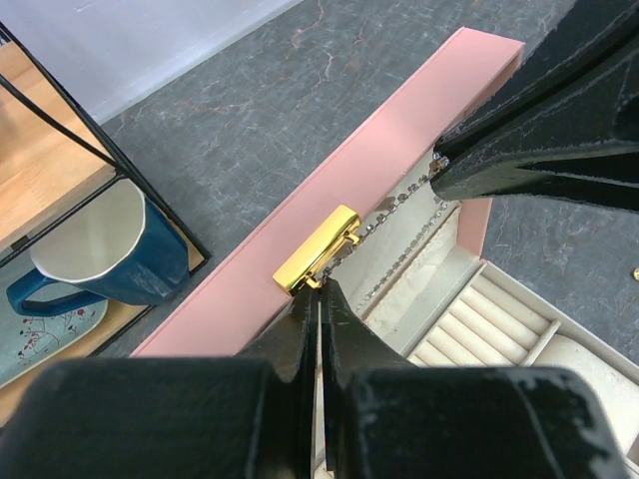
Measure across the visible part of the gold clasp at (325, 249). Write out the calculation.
True span ≈ 3.0 cm
Edges: (286, 290), (358, 215)
Span in pixels = sqrt((358 - 286)^2 + (290 - 215)^2) = 104 px
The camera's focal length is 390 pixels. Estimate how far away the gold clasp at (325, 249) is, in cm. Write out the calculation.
Distance = focal length * true span / span in pixels = 390 * 3.0 / 104 = 11.2 cm
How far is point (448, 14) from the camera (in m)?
0.50
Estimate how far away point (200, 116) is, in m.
0.46
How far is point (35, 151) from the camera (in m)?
0.24
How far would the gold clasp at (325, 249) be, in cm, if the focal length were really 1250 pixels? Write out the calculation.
Distance = focal length * true span / span in pixels = 1250 * 3.0 / 104 = 36.1 cm
